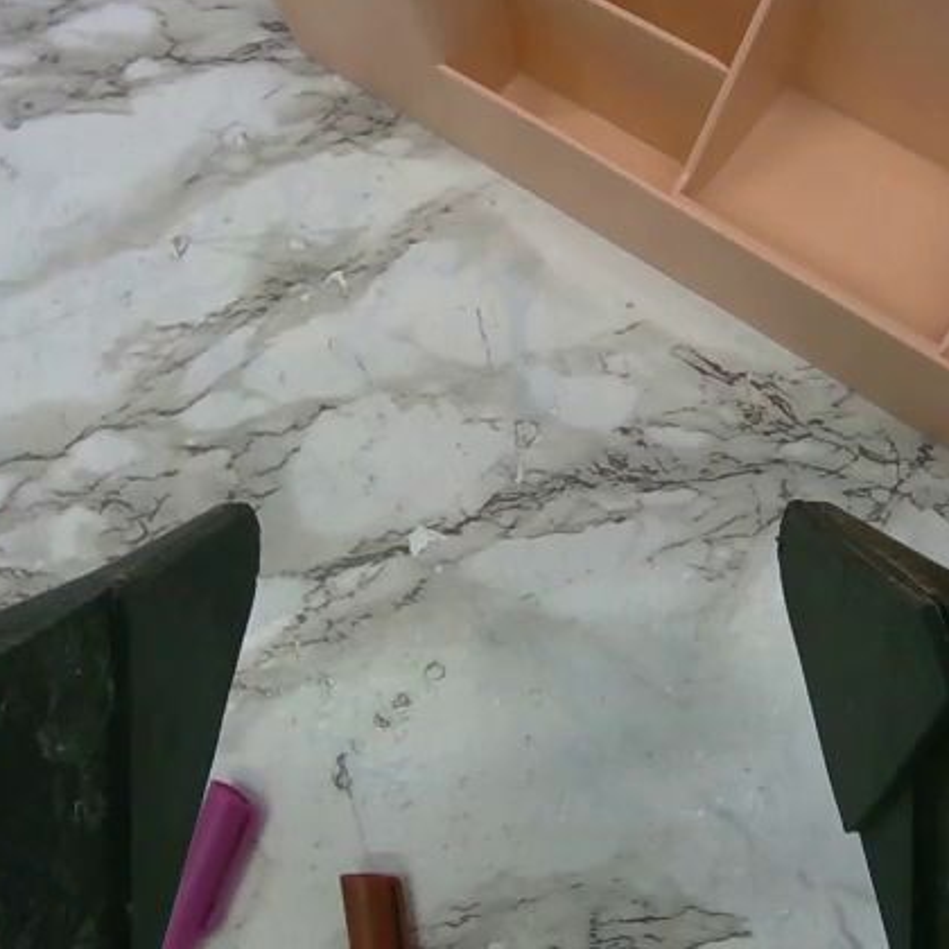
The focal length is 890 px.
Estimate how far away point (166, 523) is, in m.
0.27
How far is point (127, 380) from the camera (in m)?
0.28
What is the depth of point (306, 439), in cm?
26.9
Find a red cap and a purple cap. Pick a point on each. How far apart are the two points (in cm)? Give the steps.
Red cap: pixel (373, 913), depth ≈ 21.6 cm
Purple cap: pixel (211, 859), depth ≈ 22.5 cm
Offset across the image ≈ 4.4 cm
Depth offset = 22.5 − 21.6 = 0.9 cm
Straight-line distance = √(offset across the image² + depth offset²) = √(4.4² + 0.9²) = 4.5 cm
